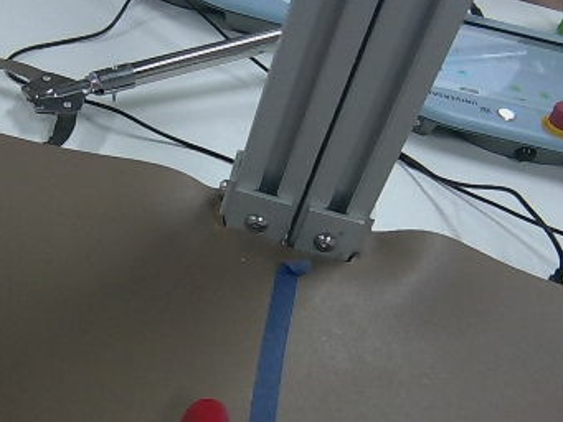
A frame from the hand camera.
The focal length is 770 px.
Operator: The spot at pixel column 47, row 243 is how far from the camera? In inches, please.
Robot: 12.7
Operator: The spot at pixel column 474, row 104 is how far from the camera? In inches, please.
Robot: 27.7
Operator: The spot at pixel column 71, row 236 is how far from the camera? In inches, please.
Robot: 13.0
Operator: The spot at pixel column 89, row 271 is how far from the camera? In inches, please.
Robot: 12.5
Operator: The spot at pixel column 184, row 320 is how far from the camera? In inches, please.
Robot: 12.2
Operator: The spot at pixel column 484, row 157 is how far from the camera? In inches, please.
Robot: 27.4
